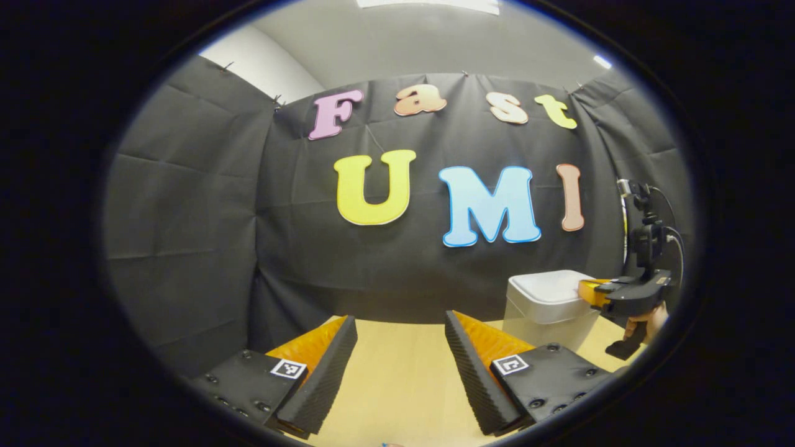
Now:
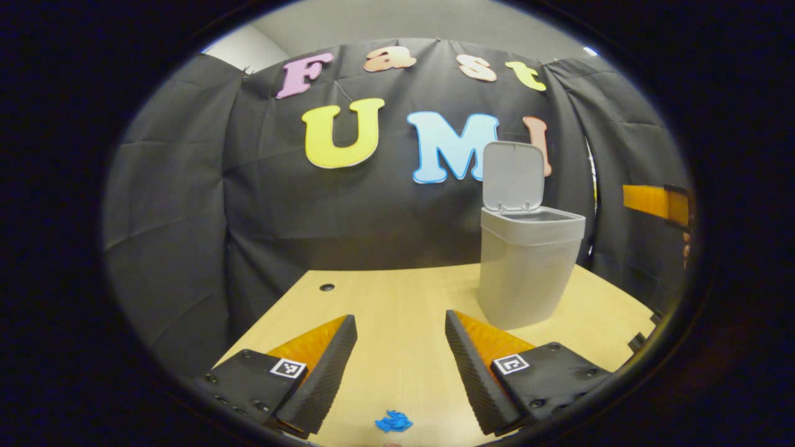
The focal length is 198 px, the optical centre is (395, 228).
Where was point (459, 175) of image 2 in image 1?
[490, 238]
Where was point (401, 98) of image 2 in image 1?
[432, 148]
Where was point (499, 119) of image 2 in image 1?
[532, 171]
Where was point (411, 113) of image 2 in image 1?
[443, 168]
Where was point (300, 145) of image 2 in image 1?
[333, 197]
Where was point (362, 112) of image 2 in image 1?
[393, 165]
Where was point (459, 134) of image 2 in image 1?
[492, 192]
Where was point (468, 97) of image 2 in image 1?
[500, 145]
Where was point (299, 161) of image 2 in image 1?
[331, 212]
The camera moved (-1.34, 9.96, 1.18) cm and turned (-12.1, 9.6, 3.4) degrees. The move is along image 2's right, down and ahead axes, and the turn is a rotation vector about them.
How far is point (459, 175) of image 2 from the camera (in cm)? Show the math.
Match in image 1: (490, 238)
Lens distortion: too large to triangulate
Depth ≈ 76.8 cm
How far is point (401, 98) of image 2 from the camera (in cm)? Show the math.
Match in image 1: (432, 148)
Lens distortion: too large to triangulate
Depth ≈ 69.0 cm
